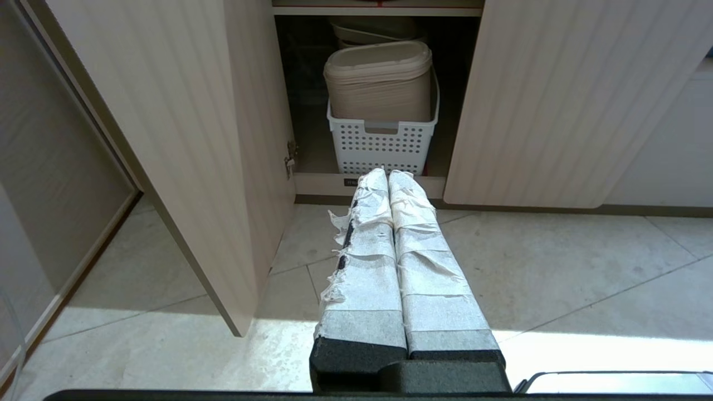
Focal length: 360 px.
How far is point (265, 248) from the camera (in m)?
0.781
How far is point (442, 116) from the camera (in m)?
1.044
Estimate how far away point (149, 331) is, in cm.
77.5
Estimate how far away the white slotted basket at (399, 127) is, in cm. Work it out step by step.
Actual span ≈ 25.2 cm
Edge pixels: (334, 143), (437, 118)
Span in the image = √((437 − 334)² + (143 − 118)²) = 106 px
Distance from the camera = focal length × actual span / span in the image = 360 × 25.2 / 106 = 85.6 cm
